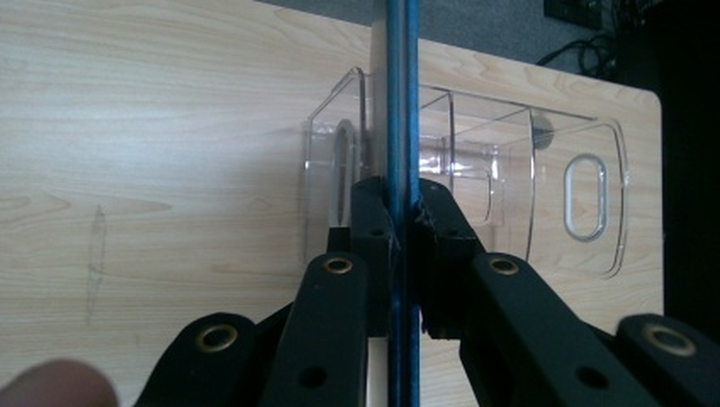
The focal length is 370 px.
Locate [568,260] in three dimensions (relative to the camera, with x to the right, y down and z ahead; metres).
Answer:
(0.277, 0.075, 0.488)

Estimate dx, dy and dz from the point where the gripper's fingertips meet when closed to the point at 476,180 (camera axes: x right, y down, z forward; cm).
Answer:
(12.7, -2.9, 32.2)

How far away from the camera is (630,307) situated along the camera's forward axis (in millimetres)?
534

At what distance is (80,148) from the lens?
0.290 m

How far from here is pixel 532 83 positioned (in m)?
0.474

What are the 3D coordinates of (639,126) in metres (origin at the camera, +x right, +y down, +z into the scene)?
(0.422, -0.117, 0.552)

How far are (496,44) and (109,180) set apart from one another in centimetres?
137.0

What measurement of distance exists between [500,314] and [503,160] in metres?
0.421

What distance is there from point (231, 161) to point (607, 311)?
0.533 metres

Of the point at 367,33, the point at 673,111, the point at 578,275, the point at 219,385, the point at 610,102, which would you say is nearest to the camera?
the point at 219,385

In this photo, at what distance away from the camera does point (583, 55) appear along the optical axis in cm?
148.8

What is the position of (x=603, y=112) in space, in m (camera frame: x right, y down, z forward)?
(0.348, -0.131, 0.523)

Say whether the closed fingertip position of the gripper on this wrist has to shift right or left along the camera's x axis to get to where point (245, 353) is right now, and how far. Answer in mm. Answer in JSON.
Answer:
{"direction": "left", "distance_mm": 28}

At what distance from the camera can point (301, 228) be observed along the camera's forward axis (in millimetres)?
355

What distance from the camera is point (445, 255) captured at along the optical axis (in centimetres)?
8.3

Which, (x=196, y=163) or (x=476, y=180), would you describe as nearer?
(x=196, y=163)

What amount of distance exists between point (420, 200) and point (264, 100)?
282 millimetres

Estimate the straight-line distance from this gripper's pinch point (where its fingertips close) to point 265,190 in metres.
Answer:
0.251

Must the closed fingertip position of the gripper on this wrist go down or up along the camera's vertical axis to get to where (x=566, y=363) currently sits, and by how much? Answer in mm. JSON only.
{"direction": "down", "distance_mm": 21}

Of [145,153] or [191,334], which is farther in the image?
[145,153]

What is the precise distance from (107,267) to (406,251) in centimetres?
29.5

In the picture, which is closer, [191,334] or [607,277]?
[191,334]

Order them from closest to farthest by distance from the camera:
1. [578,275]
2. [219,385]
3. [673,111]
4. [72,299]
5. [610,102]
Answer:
[219,385] < [72,299] < [578,275] < [610,102] < [673,111]

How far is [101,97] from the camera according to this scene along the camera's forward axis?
29.6 centimetres

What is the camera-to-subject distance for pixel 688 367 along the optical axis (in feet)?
0.176

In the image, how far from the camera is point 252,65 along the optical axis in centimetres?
34.2

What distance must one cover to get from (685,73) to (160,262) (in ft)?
4.792
